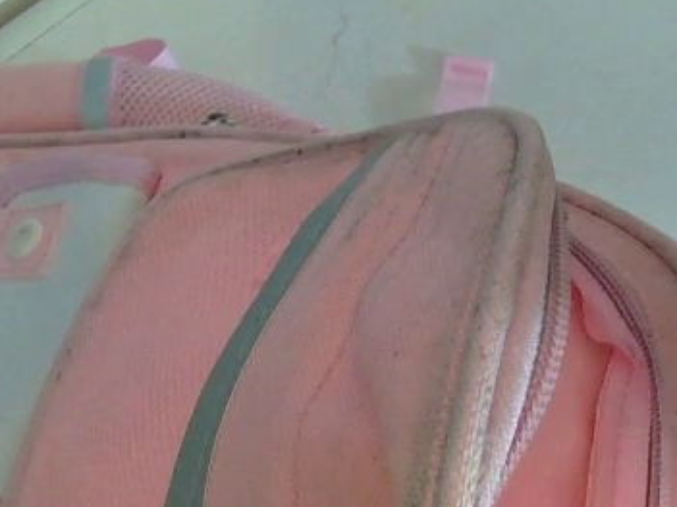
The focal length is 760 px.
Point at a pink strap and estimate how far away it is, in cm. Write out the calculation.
Pixel: (467, 74)
Opposite edges: (440, 84), (490, 84)
Size in the image = 490 − 440 = 50 px
True size ≈ 2.7 cm
Distance = focal length × true size / size in the image = 760 × 2.7 / 50 = 41.0 cm
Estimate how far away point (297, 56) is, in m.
0.401
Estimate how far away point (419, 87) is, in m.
0.397
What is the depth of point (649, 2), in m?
0.431
